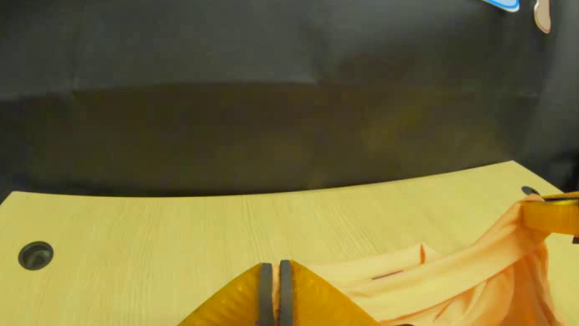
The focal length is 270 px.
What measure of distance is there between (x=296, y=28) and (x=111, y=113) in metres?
0.26

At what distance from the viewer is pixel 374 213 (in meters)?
0.36

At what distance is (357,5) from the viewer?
0.27m

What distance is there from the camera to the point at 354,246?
0.997 feet

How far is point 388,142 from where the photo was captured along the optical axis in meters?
0.39

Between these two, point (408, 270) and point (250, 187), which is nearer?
point (408, 270)

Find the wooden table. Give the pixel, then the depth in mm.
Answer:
(131, 240), 271 mm

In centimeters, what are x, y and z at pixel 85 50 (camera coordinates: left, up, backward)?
(25.4, 15.5, -23.5)

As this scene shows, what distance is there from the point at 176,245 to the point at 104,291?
0.355ft

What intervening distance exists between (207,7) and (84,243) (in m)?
0.35

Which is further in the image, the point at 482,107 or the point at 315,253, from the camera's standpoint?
the point at 482,107

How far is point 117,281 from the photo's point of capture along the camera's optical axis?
21.4cm

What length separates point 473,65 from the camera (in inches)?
13.21

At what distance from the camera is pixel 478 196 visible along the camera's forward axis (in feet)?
1.33

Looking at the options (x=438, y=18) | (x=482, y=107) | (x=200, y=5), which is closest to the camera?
(x=200, y=5)

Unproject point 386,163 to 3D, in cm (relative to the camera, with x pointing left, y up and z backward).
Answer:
(-15.5, -0.2, -40.7)

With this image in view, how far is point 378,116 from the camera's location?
1.170ft

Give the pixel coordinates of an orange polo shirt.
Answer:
[458,307]

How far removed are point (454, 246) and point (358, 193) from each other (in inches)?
6.96
